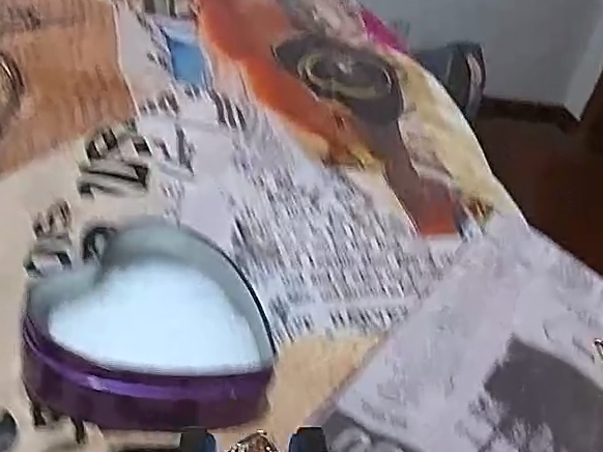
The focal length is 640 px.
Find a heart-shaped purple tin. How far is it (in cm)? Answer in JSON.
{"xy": [113, 395], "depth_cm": 22.9}
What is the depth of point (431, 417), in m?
0.27
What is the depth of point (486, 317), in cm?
33.3
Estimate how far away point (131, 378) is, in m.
0.23
